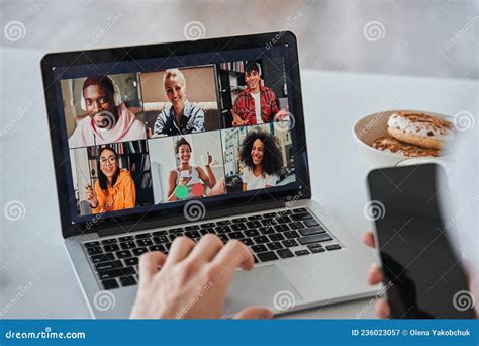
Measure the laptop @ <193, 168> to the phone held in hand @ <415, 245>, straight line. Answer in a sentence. The direct distance between the laptop @ <193, 168> and the phone held in hand @ <415, 245> works out to 26.0 centimetres.
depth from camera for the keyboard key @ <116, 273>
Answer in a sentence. The keyboard key @ <116, 273> appears at a camera distance of 107.3 centimetres.
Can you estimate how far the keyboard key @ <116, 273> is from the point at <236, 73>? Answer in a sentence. The real-world distance between the point at <236, 73> and the keyboard key @ <116, 273> is approximately 25.3 centimetres.
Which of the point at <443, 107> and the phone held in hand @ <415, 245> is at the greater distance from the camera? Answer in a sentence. Given the point at <443, 107> and the phone held in hand @ <415, 245>, the farther one from the lens is the point at <443, 107>.
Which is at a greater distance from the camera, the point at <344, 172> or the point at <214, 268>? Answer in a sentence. Of the point at <344, 172> and the point at <214, 268>, the more distant from the viewpoint is the point at <344, 172>.
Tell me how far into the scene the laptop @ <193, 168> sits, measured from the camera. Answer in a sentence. Along the camera's viewing axis, the laptop @ <193, 168> is 117.5 centimetres out.
